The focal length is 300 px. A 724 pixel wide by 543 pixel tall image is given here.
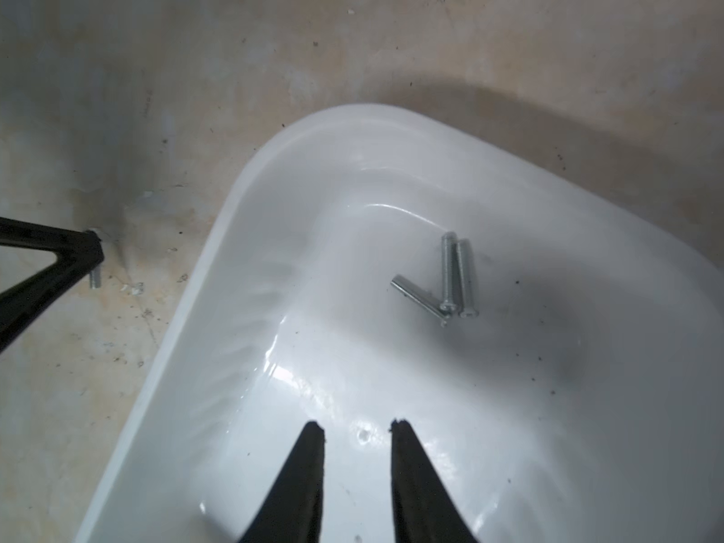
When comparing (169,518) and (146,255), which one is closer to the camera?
(169,518)

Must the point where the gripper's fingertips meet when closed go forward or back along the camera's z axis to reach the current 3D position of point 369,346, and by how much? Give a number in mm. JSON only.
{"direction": "forward", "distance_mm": 61}

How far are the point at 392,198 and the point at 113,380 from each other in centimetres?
20.2

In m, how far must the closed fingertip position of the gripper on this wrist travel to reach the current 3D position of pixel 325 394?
0.067

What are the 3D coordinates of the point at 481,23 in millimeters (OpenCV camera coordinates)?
(57, -111, 150)

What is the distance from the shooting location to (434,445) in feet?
0.500

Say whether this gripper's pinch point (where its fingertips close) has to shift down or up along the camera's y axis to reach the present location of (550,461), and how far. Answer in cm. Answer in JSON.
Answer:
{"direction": "down", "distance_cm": 3.1}

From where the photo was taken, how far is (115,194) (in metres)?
0.182

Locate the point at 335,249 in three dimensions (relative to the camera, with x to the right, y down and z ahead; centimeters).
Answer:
(-1.4, -1.1, 15.9)

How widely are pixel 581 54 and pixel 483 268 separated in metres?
0.099

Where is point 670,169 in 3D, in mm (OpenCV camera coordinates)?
(130, -40, 139)

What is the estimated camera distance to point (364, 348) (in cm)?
15.7

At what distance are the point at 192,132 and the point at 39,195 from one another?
0.126m

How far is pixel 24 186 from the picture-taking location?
19.4cm

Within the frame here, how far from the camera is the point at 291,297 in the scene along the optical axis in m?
0.164

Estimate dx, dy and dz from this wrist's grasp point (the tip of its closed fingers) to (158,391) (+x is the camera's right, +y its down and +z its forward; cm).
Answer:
(-6.8, -0.8, 1.2)

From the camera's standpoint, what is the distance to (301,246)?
0.162m

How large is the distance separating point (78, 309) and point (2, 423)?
10.5 centimetres

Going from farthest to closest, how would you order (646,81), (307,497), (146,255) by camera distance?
1. (146,255)
2. (646,81)
3. (307,497)

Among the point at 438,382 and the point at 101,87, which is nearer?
the point at 438,382

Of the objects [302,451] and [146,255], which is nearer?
[302,451]

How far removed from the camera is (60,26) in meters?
0.188

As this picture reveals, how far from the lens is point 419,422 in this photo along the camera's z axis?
0.503 ft

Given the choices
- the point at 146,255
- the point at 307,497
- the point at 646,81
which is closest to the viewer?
the point at 307,497

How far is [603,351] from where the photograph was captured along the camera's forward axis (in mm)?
142

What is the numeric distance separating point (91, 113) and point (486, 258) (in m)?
0.255

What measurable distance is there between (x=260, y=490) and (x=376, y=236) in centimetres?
14.5
